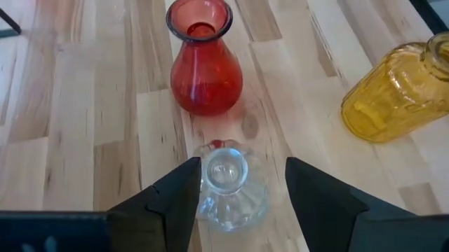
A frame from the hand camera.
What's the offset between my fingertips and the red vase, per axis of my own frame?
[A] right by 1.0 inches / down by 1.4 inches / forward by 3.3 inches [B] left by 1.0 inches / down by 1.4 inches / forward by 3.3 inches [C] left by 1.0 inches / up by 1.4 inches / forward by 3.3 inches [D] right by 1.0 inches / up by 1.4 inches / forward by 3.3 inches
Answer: [C] left by 1.0 inches / up by 1.4 inches / forward by 3.3 inches
